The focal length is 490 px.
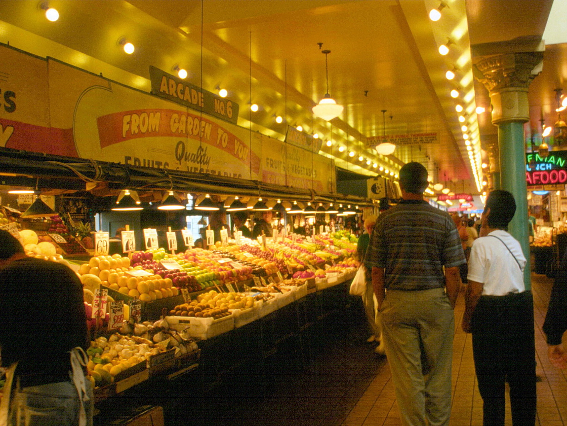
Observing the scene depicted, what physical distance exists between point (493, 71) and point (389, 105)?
201 inches

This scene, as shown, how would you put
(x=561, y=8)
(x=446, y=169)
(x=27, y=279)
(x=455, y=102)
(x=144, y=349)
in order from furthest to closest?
(x=446, y=169) > (x=455, y=102) > (x=561, y=8) > (x=144, y=349) > (x=27, y=279)

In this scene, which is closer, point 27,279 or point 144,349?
point 27,279

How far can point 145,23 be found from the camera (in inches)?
262

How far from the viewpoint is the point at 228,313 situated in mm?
5523

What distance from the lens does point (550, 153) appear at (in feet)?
37.4

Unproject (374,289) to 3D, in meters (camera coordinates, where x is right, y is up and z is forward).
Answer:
(0.71, -0.60, 3.84)

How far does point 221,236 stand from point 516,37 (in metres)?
5.74

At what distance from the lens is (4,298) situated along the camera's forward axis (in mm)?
2632

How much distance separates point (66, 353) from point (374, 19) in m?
5.84

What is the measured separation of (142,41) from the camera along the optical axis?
23.6 feet

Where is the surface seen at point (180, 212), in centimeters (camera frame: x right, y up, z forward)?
(-319, 1, 1505)

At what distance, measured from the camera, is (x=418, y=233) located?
368 centimetres

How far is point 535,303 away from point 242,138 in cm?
791

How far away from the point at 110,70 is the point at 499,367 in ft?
22.3

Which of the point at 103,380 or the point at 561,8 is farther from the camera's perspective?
the point at 561,8

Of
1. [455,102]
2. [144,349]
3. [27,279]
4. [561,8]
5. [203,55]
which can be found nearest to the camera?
[27,279]

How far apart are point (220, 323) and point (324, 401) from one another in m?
1.50

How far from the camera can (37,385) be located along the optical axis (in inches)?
108

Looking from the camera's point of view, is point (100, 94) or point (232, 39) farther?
point (232, 39)

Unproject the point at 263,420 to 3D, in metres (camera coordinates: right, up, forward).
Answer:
(-0.21, -2.13, 5.04)

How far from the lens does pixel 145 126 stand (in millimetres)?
6201

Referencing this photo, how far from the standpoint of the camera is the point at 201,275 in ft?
22.3
